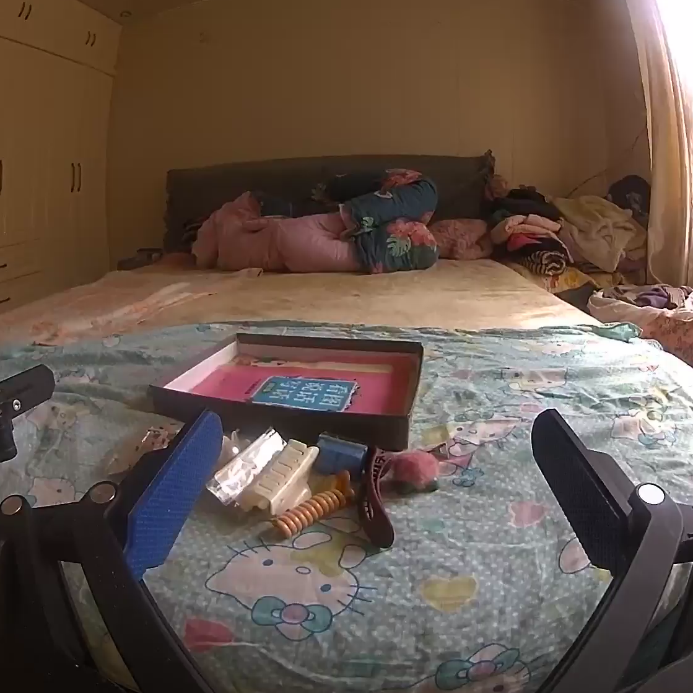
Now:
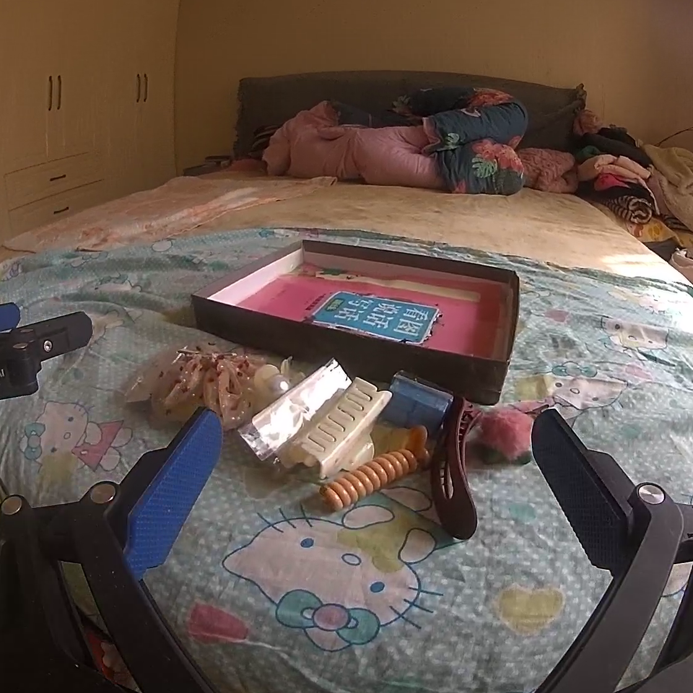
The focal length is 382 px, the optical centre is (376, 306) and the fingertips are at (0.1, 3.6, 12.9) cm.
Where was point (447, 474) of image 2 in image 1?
[368, 504]
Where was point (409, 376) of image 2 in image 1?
[331, 435]
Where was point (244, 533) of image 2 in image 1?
[219, 561]
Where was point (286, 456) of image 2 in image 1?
[244, 501]
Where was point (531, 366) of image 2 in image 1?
[436, 419]
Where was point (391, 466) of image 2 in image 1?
[325, 502]
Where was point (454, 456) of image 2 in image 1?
[371, 490]
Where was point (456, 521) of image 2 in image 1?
[379, 536]
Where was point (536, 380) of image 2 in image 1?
[440, 428]
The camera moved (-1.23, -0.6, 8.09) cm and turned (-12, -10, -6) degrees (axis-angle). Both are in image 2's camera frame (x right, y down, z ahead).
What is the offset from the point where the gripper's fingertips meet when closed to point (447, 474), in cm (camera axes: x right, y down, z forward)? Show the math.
Match in image 1: (368, 504)
Lens distortion: too large to triangulate
Depth ≈ 21.1 cm
Right of the camera ≈ 4.2 cm
Down from the camera ≈ 10.1 cm
Offset = (right, down, depth) - fingertips = (4.2, 10.1, 21.1) - (0.1, 3.6, 12.9) = (4.1, 6.5, 8.2) cm
Would the fingertips close on that exact spot? no
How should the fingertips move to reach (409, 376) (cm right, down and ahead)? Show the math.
Match in image 1: (331, 435)
Lens distortion: too large to triangulate
Depth ≈ 26.5 cm
Right of the camera = (x - centre x) * depth / focal length = (409 - 376) * 26.5 / 382 = 2.3 cm
Down from the camera = (y - centre y) * depth / focal length = (376 - 306) * 26.5 / 382 = 4.9 cm
Offset = (right, down, depth) - fingertips = (2.3, 4.9, 26.5) - (0.1, 3.6, 12.9) = (2.2, 1.3, 13.6) cm
Would the fingertips close on that exact spot? no
